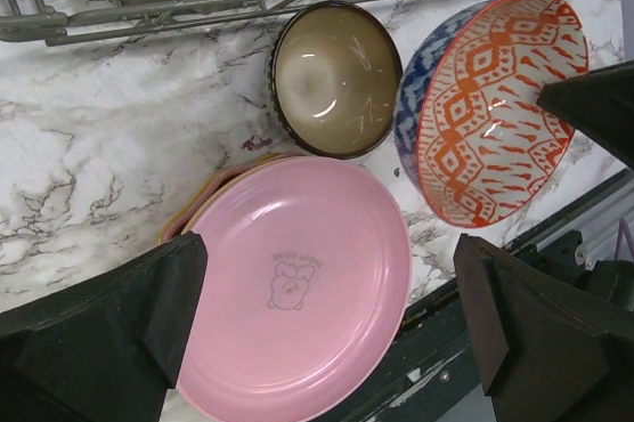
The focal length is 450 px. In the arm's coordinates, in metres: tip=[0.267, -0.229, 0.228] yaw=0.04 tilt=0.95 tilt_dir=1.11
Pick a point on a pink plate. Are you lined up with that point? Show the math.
Pink plate: at (306, 291)
Where the gripper would land if lowered straight down: (201, 204)
Error right in the image: about 0.083 m
Error up in the image: about -0.074 m
Image right, in the arm's axes = (cos(yaw), sin(yaw)) = (cos(0.04), sin(0.04)) = (0.999, 0.040)
Image up, in the arm's axes = (-sin(yaw), cos(yaw)) = (-0.040, 0.999)
Move = error right * image right + error up * image up = 0.083 * (0.999, 0.040) + (-0.074) * (-0.040, 0.999) = (0.086, -0.071) m
Target = tip + move = (0.267, -0.229) + (0.086, -0.071) = (0.353, -0.300) m
Distance to move = sqrt(0.086^2 + (-0.071)^2) = 0.112 m
Lined up (within 0.02 m)? 0.112 >= 0.02, so no
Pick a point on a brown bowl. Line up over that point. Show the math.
Brown bowl: at (334, 69)
Where the gripper would land if lowered straight down: (201, 204)
Error right in the image: about 0.124 m
Error up in the image: about 0.100 m
Image right, in the arm's axes = (cos(yaw), sin(yaw)) = (cos(0.04), sin(0.04)) = (0.999, 0.040)
Image up, in the arm's axes = (-sin(yaw), cos(yaw)) = (-0.040, 0.999)
Move = error right * image right + error up * image up = 0.124 * (0.999, 0.040) + 0.100 * (-0.040, 0.999) = (0.120, 0.105) m
Target = tip + move = (0.267, -0.229) + (0.120, 0.105) = (0.387, -0.124) m
Distance to move = sqrt(0.120^2 + 0.105^2) = 0.159 m
Lined up to begin with (within 0.02 m)? 0.159 >= 0.02, so no
